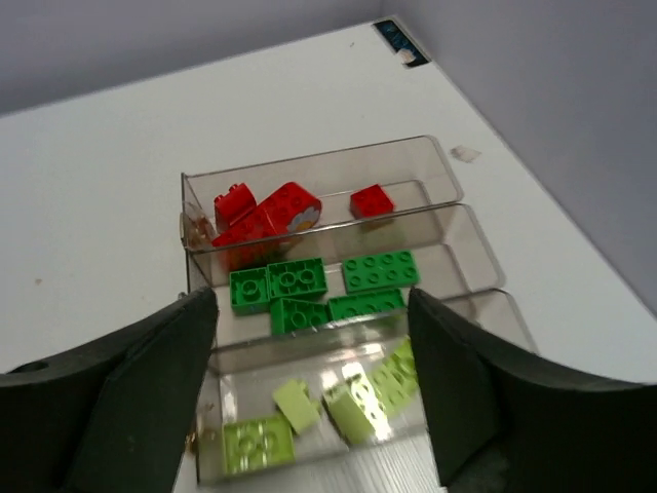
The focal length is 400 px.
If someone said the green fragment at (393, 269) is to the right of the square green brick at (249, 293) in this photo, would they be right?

Yes.

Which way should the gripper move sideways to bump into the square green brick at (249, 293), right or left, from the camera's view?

Left.

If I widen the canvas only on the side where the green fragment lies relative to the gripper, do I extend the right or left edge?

Right.

